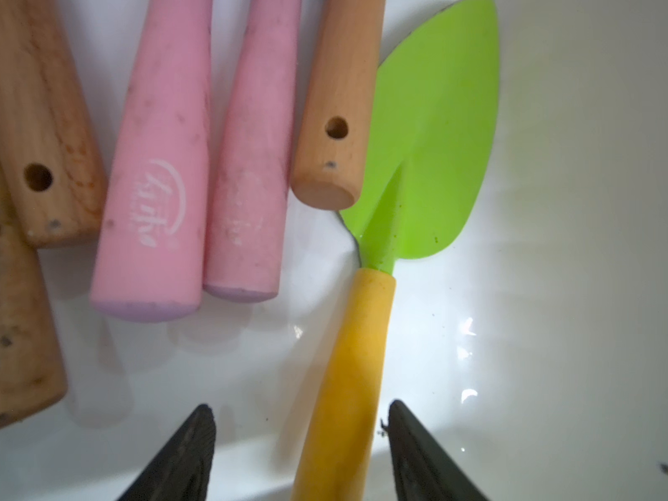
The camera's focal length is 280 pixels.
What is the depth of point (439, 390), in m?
0.143
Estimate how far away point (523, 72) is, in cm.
11.2
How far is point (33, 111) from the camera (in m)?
0.069
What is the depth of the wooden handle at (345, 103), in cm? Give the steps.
Actual span ≈ 2.1 cm
Opposite edges: (306, 98), (372, 107)
Span in pixels = sqrt((372 - 306)^2 + (107 - 98)^2) = 67 px
Depth = focal length * actual span / span in pixels = 280 * 2.1 / 67 = 8.8 cm
